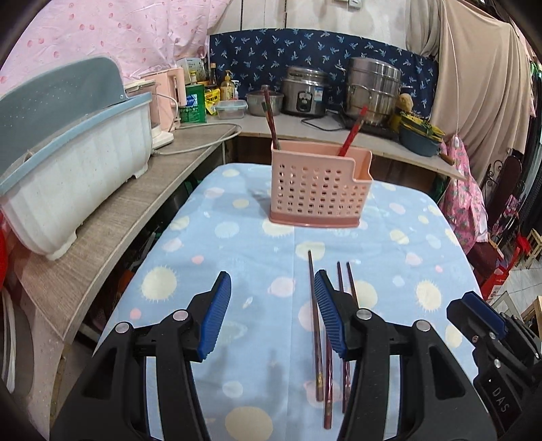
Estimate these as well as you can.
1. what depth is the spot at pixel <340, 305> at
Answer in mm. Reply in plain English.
Around 84 millimetres.
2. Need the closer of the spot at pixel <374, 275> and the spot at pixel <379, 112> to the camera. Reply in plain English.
That would be the spot at pixel <374, 275>.
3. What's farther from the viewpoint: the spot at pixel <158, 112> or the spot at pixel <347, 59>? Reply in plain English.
The spot at pixel <347, 59>.
